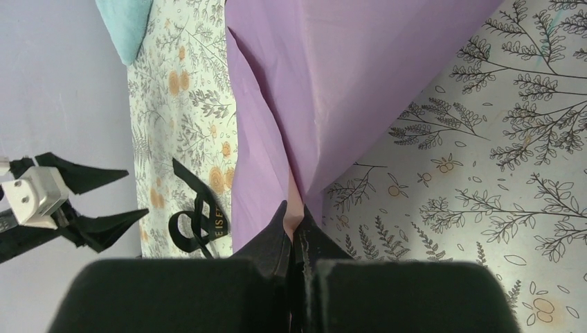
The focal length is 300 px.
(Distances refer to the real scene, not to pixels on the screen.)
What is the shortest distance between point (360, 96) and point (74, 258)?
0.82 meters

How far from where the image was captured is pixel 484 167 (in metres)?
0.18

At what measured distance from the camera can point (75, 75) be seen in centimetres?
61.0

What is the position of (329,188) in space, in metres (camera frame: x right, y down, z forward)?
(0.030, 0.016, 0.267)

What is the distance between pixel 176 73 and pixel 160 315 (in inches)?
19.19

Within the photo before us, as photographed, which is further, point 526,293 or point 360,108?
point 526,293

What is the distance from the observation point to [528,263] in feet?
0.55

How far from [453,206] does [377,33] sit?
5.13 inches

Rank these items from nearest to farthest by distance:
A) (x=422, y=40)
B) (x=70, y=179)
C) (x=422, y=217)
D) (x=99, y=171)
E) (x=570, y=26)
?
(x=422, y=40), (x=570, y=26), (x=422, y=217), (x=70, y=179), (x=99, y=171)

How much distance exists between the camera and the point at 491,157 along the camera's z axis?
174 millimetres

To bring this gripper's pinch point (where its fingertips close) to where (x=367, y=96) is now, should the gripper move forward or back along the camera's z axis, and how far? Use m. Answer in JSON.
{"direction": "back", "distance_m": 0.026}

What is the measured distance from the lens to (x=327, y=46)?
0.12 metres

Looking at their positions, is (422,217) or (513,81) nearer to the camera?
(513,81)

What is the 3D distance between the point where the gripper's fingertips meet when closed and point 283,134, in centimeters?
3.6

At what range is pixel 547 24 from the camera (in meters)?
0.15

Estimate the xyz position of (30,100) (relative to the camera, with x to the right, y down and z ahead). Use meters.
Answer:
(-0.514, -0.133, 0.571)

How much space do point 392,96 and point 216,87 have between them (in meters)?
0.30

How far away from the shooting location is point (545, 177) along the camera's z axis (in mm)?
157

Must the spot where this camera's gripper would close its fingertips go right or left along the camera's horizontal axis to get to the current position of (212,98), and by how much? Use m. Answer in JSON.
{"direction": "left", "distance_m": 0.108}

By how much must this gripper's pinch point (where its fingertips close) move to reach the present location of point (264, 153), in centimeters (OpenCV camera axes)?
(-1.6, -2.7, 0.9)

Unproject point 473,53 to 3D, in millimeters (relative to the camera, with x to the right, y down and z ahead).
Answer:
(103, -68, 173)

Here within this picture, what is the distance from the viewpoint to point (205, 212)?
1.482 feet

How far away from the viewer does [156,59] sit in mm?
505

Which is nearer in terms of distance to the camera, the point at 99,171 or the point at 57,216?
the point at 57,216

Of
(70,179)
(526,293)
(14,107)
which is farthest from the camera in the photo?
(14,107)

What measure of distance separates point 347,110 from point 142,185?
0.66 meters

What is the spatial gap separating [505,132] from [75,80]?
2.441ft
